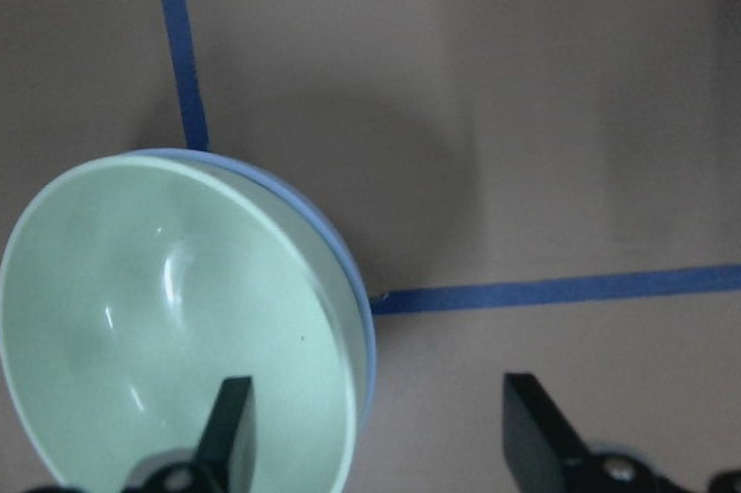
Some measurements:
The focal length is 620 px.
Distance, please: fingertips to the green bowl at pixel column 162, row 276.
Approximately 4.8 in.
